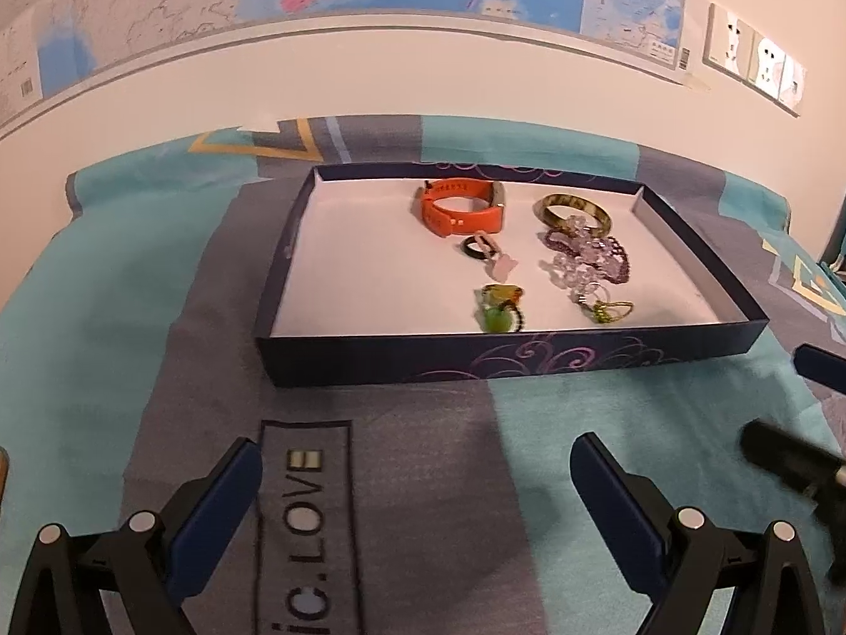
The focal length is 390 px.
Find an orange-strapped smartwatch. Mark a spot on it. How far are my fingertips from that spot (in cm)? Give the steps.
Where the fingertips would meet: pixel (414, 430), depth ≈ 13.1 cm
Orange-strapped smartwatch: pixel (444, 221), depth ≈ 24.6 cm
Ahead = object depth − fingertip depth = 24.6 − 13.1 = 11.5 cm
Right of the fingertips ≈ 2.0 cm
Down from the fingertips ≈ -10.6 cm
Total distance = √(ahead² + right² + down²) = √(11.5² + 2.0² + (-10.6)²) = 15.8 cm
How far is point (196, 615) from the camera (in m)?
0.091
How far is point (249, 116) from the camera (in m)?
0.324
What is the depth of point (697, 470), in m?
0.138
